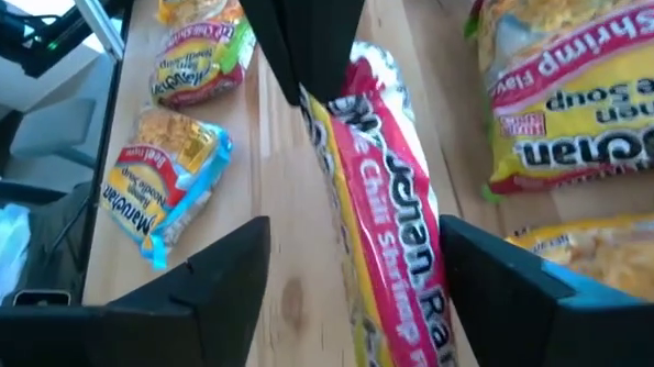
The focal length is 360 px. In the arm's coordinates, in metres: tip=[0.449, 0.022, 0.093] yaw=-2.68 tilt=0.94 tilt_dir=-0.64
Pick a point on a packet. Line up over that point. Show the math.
Packet: at (390, 224)
Going straight down, the gripper lands at: (354, 231)
Gap right in the image ≈ 0.016 m
Gap up in the image ≈ -0.004 m
Image right, in the arm's axes = (cos(yaw), sin(yaw)) = (cos(-2.68), sin(-2.68)) = (-0.895, -0.445)
Image up, in the arm's axes = (-sin(yaw), cos(yaw)) = (0.445, -0.895)
Move = gap right × image right + gap up × image up = 0.016 × (-0.895, -0.445) + (-0.004) × (0.445, -0.895) = (-0.016, -0.004) m
Goal = tip + move = (0.449, 0.022) + (-0.016, -0.004) = (0.433, 0.018) m
Length of the move = √((-0.016)² + (-0.004)²) = 0.016 m
Lined up before the move (within 0.02 m)? 0.016 < 0.02, so yes
